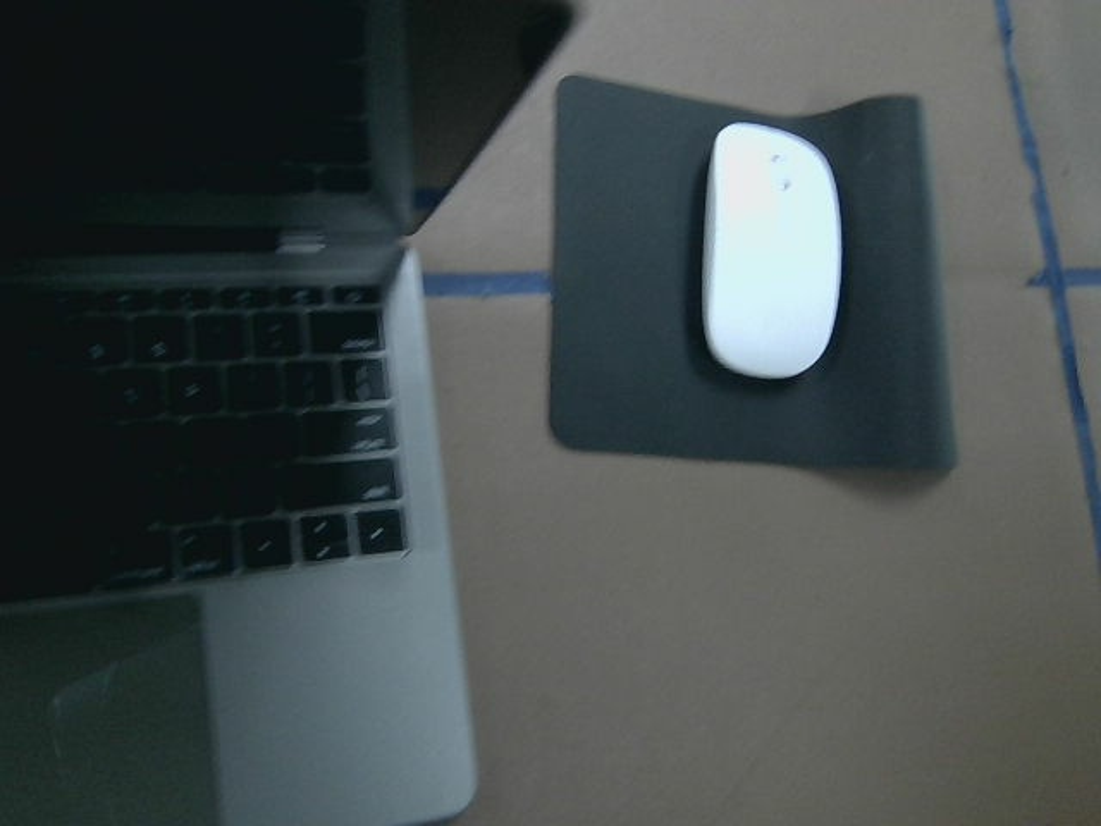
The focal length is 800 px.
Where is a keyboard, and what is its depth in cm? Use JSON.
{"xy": [196, 434], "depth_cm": 27.7}
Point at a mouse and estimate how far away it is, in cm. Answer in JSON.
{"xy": [775, 210], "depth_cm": 33.4}
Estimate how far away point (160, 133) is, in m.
0.203
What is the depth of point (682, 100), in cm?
35.9
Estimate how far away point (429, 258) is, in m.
0.315
